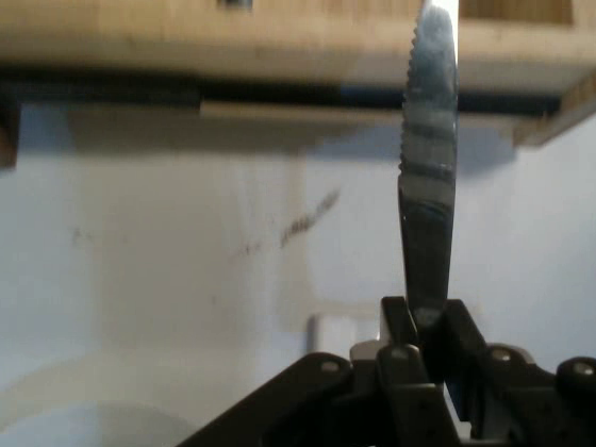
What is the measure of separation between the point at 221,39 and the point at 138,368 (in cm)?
18.6

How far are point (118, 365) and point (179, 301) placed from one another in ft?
0.15

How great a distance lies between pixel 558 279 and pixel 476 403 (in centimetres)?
27.9

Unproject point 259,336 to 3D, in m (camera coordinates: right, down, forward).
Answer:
(-0.022, 0.064, 0.365)

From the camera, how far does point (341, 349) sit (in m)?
0.35

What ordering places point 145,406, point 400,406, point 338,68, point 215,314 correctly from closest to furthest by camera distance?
point 400,406, point 338,68, point 145,406, point 215,314

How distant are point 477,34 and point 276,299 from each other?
0.587ft

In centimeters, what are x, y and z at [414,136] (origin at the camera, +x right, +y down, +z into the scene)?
(3.1, -2.3, 16.9)

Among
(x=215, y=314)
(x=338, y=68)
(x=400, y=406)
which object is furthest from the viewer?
(x=215, y=314)

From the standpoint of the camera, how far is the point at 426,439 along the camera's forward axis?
4.04 inches

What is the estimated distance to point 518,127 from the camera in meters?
0.38

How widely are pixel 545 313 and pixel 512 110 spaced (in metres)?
0.13

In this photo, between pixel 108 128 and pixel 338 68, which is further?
pixel 108 128

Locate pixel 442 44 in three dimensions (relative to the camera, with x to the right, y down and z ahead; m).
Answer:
(0.036, -0.045, 0.162)

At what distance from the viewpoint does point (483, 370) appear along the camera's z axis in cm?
13.2

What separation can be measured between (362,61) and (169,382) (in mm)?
200

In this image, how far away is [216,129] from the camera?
0.39 metres

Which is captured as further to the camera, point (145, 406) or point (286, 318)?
point (286, 318)

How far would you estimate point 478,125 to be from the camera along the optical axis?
0.36 m

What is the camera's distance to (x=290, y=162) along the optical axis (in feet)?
1.27

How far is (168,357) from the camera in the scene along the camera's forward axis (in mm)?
357

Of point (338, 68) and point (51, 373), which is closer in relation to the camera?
point (338, 68)

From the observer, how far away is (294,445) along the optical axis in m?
0.12
